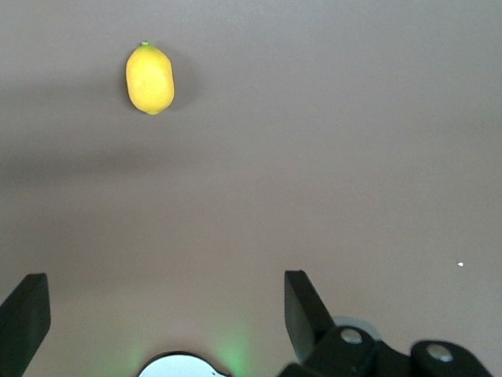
Question: I need the distance between the fingertips and the lemon.
Answer: Close to 35.1 cm.

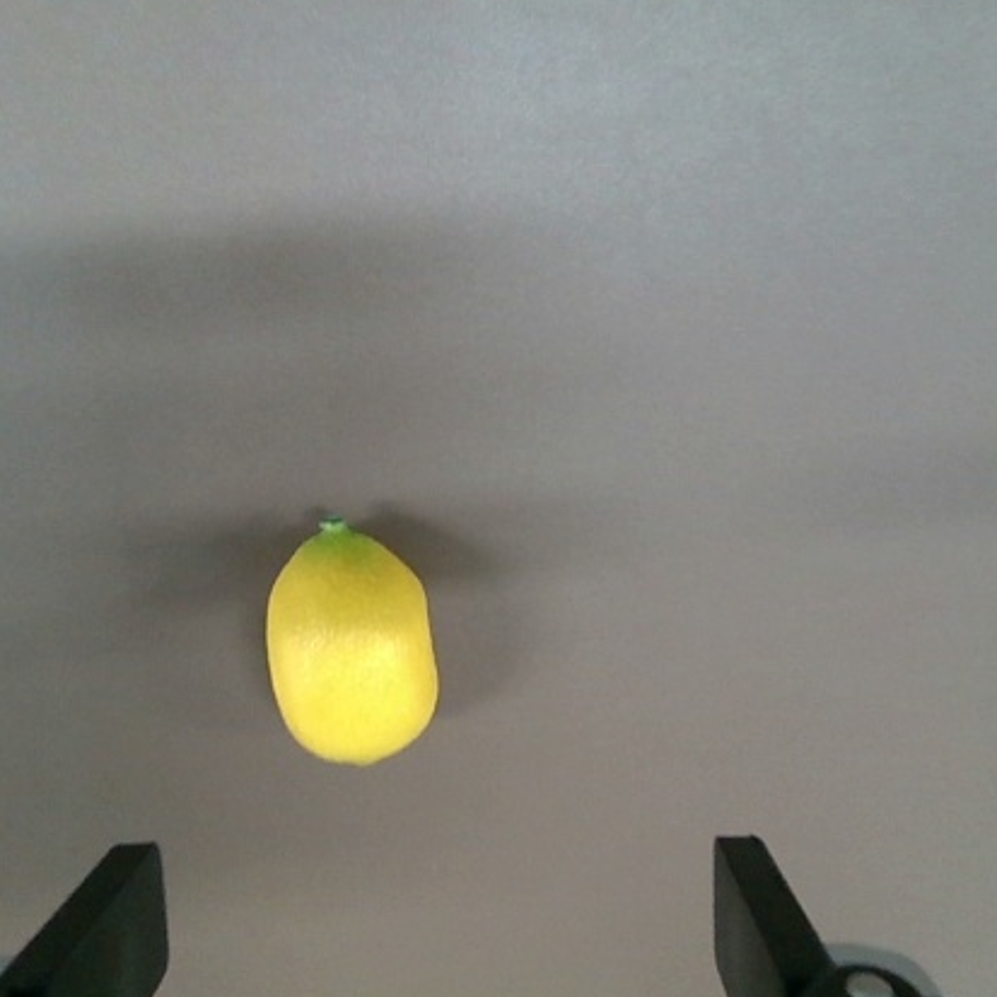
Question: I need the distance between the fingertips and the yellow lemon.
Answer: Close to 15.5 cm.

